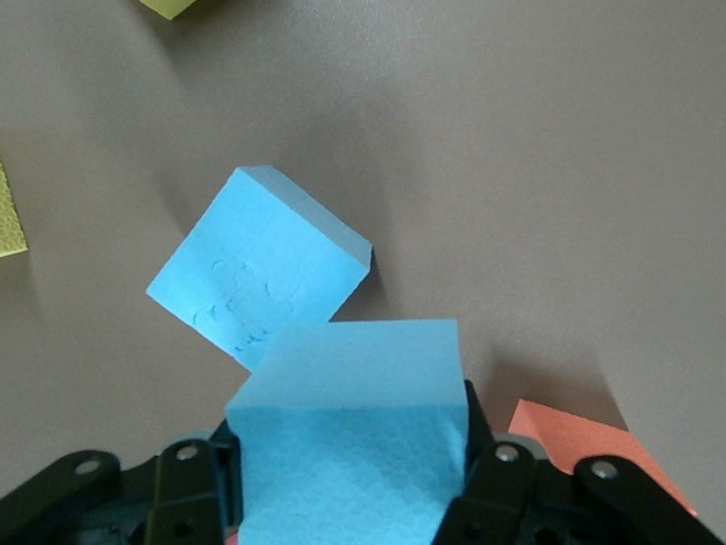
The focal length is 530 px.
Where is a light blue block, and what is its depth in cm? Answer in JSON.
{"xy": [350, 438], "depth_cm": 12.1}
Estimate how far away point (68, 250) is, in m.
0.252
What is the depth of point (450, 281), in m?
0.255
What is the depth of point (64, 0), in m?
0.238
